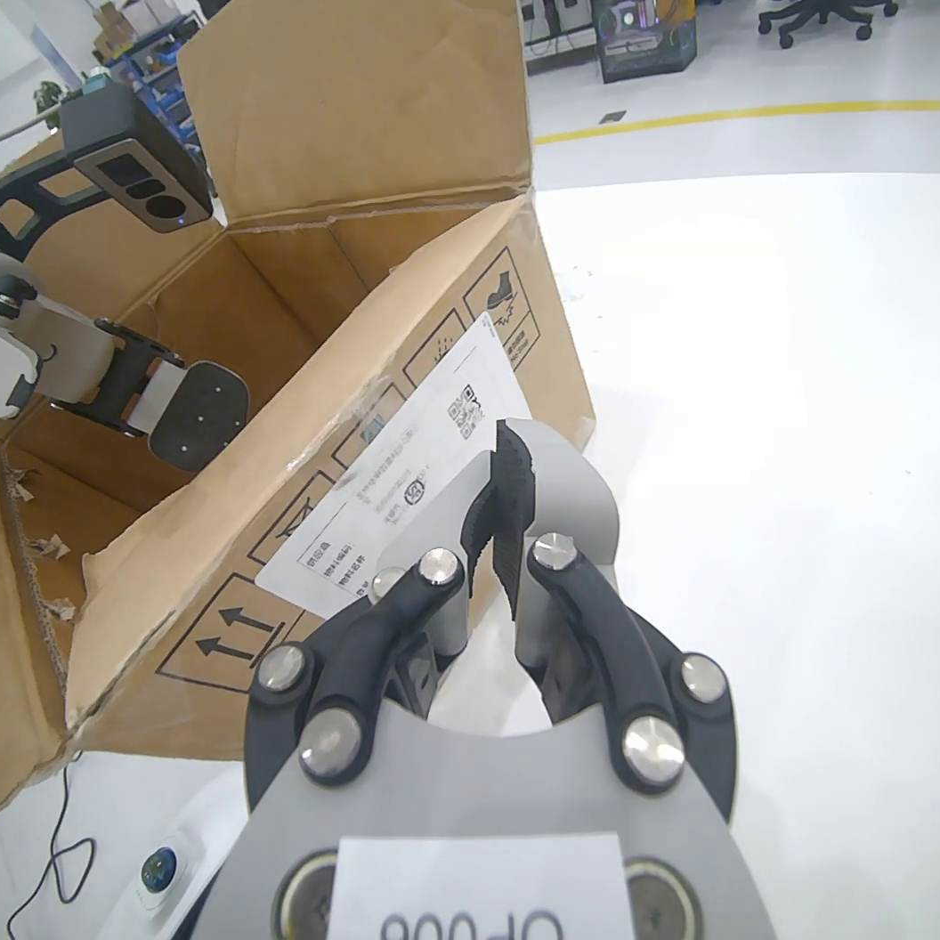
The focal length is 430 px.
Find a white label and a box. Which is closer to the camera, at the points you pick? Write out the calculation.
White label: at (325, 566), depth ≈ 14.8 cm
Box: at (380, 206), depth ≈ 22.8 cm
Compare the depths: 14.8 < 22.8
Closer: white label
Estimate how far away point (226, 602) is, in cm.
12.6
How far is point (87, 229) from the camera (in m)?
0.248
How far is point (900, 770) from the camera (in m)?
0.149
